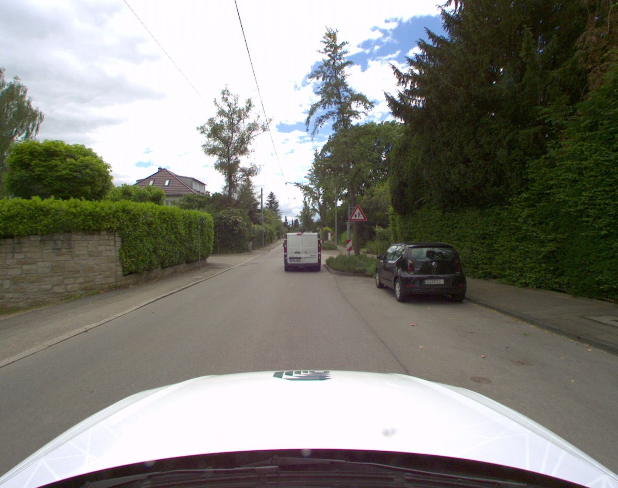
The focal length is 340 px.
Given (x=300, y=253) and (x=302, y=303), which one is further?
(x=300, y=253)

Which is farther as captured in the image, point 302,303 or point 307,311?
point 302,303

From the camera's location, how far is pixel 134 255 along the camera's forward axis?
12.0 meters

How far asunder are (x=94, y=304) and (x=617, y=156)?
1170cm

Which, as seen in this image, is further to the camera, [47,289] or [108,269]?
[108,269]

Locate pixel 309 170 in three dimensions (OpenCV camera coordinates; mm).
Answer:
(-108, -8960, 42547)

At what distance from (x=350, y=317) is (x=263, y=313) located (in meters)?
1.81

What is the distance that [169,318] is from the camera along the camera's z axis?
23.5ft

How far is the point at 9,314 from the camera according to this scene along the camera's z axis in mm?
8147

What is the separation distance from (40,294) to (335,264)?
11.0 m

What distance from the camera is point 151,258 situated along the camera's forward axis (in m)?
13.3

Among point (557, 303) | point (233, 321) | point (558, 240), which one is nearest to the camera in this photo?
point (233, 321)

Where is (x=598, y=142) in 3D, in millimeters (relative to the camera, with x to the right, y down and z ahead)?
(5597, -1948, 6886)

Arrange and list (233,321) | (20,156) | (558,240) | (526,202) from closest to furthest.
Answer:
(233,321) → (558,240) → (526,202) → (20,156)

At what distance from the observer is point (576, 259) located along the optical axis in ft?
25.1

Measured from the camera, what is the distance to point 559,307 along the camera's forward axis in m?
6.99

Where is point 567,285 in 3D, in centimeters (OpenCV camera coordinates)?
(590, 94, 815)

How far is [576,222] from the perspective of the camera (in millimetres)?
7604

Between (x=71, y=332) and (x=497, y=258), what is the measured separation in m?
10.9

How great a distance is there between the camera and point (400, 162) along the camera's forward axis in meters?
17.9

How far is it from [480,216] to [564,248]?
3.44 m

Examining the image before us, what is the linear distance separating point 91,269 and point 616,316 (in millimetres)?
12600

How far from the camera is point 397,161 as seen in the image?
1819cm
